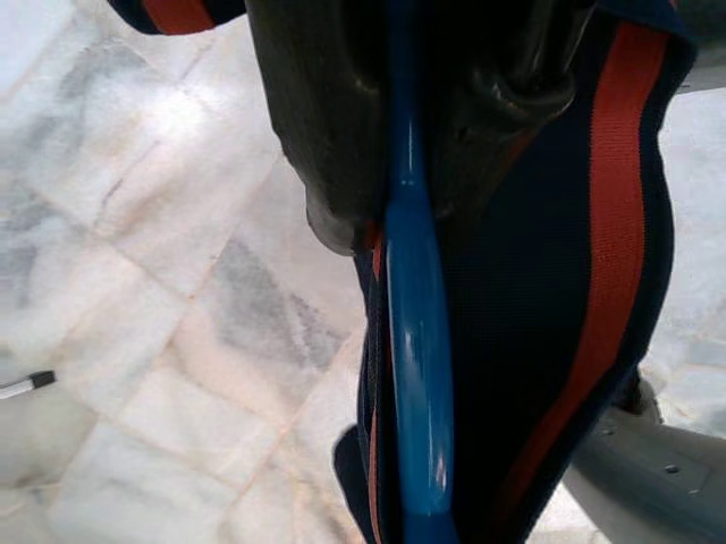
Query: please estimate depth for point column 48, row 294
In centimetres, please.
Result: ~75.2 centimetres.
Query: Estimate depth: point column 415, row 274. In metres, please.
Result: ~0.063 metres.
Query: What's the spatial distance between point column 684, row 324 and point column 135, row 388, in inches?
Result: ~35.5 inches.
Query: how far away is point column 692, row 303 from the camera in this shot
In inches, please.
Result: ~27.3 inches.
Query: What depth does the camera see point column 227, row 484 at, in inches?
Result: ~30.7 inches.
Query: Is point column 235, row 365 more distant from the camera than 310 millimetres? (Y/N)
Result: Y.
